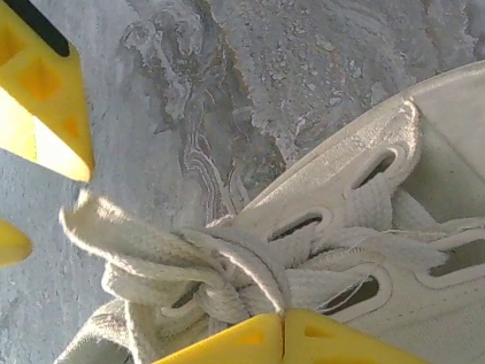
Only counting the approach direction, the shoe at pixel 463,226 is forward of the fingertip plane by 29 millimetres.
The left/right displacement of the shoe at pixel 463,226 relative to the tool tip is 48 millimetres to the right.
